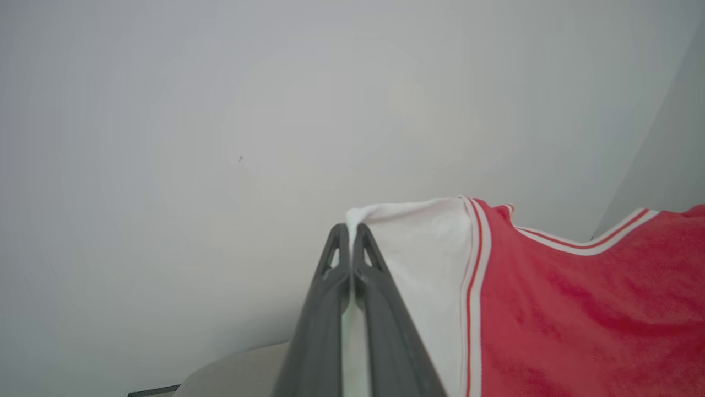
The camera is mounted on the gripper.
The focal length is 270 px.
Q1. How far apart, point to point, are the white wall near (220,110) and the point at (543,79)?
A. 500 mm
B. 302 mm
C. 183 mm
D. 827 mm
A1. A

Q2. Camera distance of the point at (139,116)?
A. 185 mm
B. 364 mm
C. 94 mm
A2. B

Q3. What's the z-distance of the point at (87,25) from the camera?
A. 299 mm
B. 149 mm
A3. A

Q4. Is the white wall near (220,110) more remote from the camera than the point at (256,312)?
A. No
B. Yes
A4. A

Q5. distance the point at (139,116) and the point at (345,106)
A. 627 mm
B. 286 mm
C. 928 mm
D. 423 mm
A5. B

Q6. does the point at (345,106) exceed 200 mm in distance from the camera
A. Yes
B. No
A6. A

